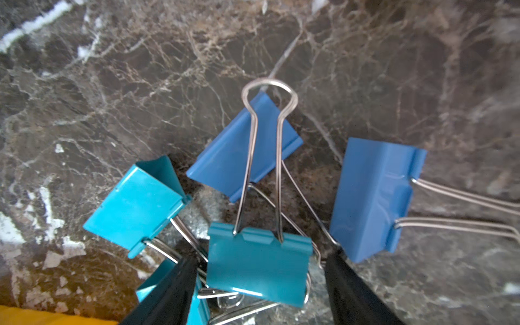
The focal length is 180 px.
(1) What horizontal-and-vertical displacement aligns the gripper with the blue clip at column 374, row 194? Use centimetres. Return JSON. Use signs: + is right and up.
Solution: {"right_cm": 4.8, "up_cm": 4.3}
